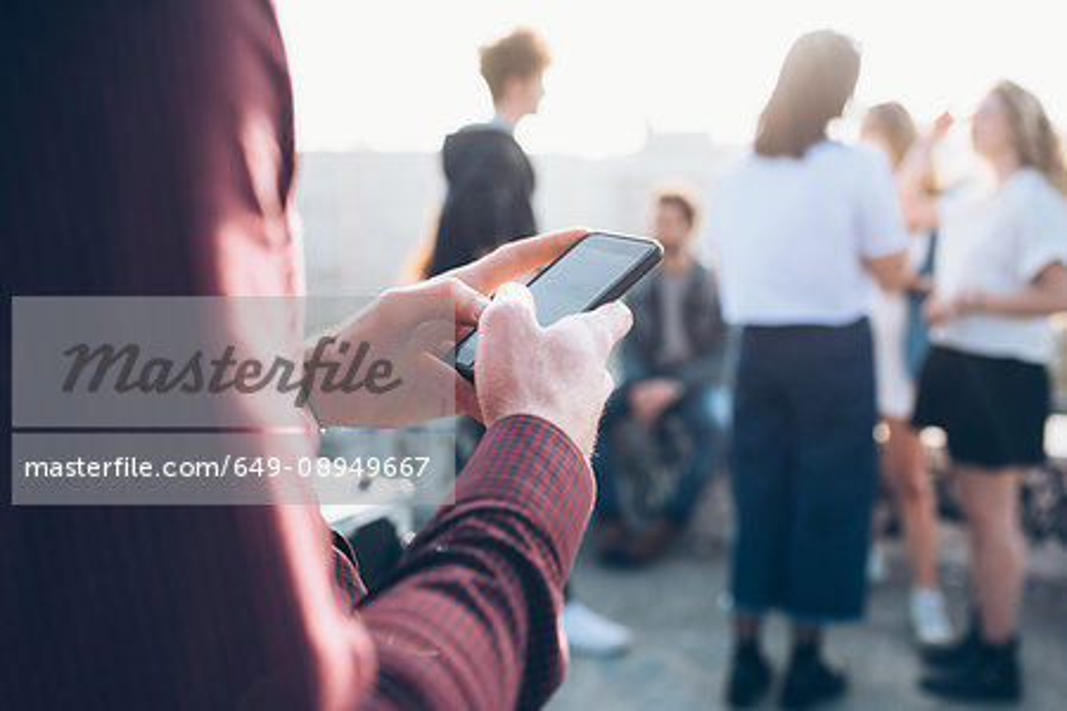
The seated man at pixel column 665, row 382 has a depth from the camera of 441.1 cm.
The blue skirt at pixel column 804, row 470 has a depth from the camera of 298.0 cm.
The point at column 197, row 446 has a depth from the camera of 121.3 cm.
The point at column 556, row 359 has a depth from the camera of 138.2 cm.
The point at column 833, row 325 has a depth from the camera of 289.1 cm.
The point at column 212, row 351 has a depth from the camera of 120.5 cm.
